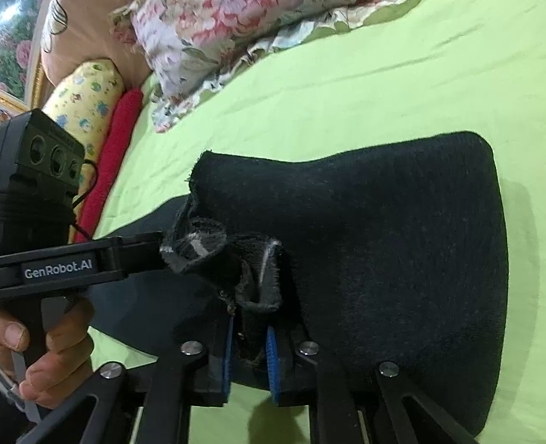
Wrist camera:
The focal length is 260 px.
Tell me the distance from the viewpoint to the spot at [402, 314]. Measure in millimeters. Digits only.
97
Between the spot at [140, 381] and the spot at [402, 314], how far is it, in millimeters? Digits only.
101
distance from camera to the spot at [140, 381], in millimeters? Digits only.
59
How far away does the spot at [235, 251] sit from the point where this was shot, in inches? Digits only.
3.9
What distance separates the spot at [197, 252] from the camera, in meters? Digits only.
0.096
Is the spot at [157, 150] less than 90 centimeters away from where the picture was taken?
Yep.
